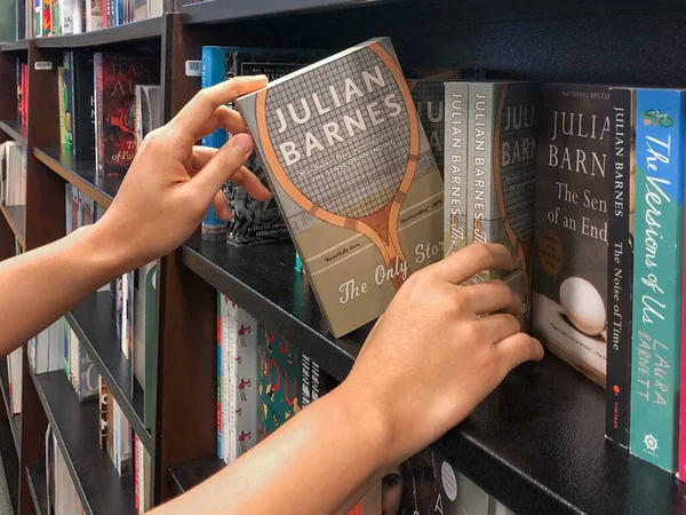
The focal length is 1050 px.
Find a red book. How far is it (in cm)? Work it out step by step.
Position in the image: (119, 107)
Endpoints: (108, 175), (127, 54)
Span in the image = sqrt((127 - 108)^2 + (175 - 54)^2) = 122 px
Real span: about 18.6 cm
Depth = focal length * real span / span in the image = 1050 * 18.6 / 122 = 160.1 cm
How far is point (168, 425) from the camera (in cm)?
111.6
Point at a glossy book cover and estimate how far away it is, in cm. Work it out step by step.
Position in the image: (656, 275)
Endpoints: (656, 464), (660, 89)
Span in the image = sqrt((660 - 656)^2 + (464 - 89)^2) = 375 px
Real span: about 22.3 cm
Depth = focal length * real span / span in the image = 1050 * 22.3 / 375 = 62.4 cm
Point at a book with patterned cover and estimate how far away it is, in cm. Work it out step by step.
Position in the image: (350, 177)
Endpoints: (327, 58), (377, 315)
Span in the image = sqrt((377 - 327)^2 + (315 - 58)^2) = 262 px
Real span: about 19.7 cm
Depth = focal length * real span / span in the image = 1050 * 19.7 / 262 = 79.0 cm
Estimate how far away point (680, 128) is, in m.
0.605
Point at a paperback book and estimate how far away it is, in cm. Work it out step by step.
Position in the image: (573, 227)
Endpoints: (573, 85), (577, 369)
Span in the image = sqrt((577 - 573)^2 + (369 - 85)^2) = 284 px
Real span: about 20.2 cm
Depth = focal length * real span / span in the image = 1050 * 20.2 / 284 = 74.7 cm
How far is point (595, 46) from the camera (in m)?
0.913
